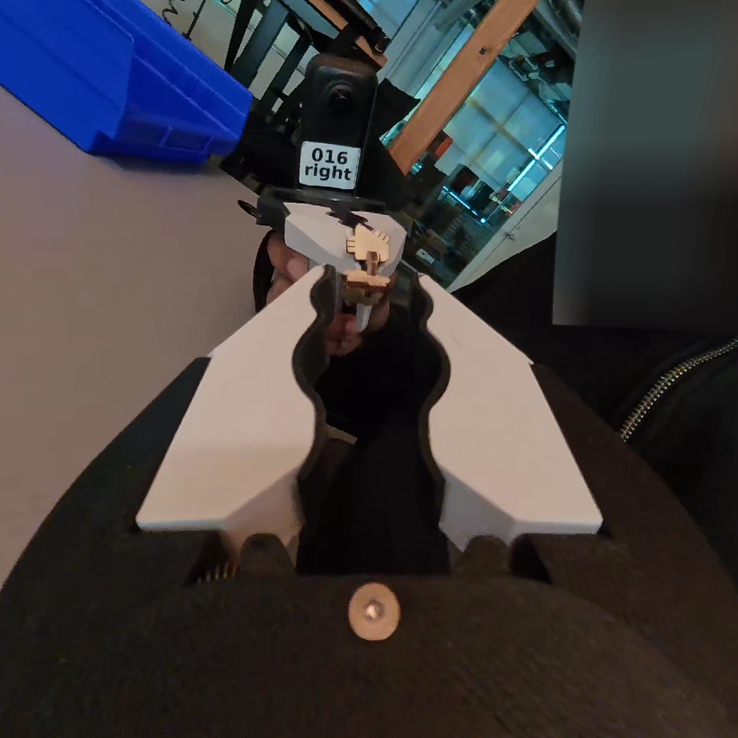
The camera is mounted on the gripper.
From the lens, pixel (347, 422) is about 41.1 centimeters away.
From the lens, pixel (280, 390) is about 8.8 centimeters away.
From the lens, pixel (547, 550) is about 6.4 centimeters away.
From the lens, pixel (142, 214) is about 33.6 centimeters away.
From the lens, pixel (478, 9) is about 440.3 centimeters away.
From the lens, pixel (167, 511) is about 6.9 centimeters away.
